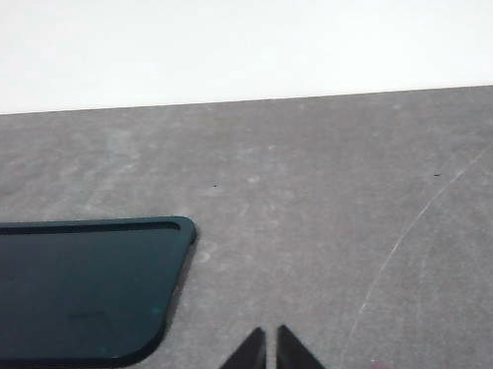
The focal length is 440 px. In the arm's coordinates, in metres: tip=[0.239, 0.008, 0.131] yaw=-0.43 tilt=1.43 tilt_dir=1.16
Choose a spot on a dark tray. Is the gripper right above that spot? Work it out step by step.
Dark tray: at (64, 290)
Going straight down, the gripper lands: below the picture
Offset right in the picture ≈ -0.163 m
Offset up in the picture ≈ 0.173 m
Picture right, in the arm's axes = (cos(yaw), sin(yaw)) = (cos(-0.43), sin(-0.43)) = (0.909, -0.417)
Picture up, in the arm's axes = (-sin(yaw), cos(yaw)) = (0.417, 0.909)
Move = offset right × picture right + offset up × picture up = -0.163 × (0.909, -0.417) + 0.173 × (0.417, 0.909) = (-0.076, 0.225) m
New position = tip + move = (0.239, 0.008) + (-0.076, 0.225) = (0.163, 0.233) m
Distance to move = √((-0.076)² + 0.225²) = 0.237 m
Lined up (within 0.02 m)? 0.237 ≥ 0.02, so no
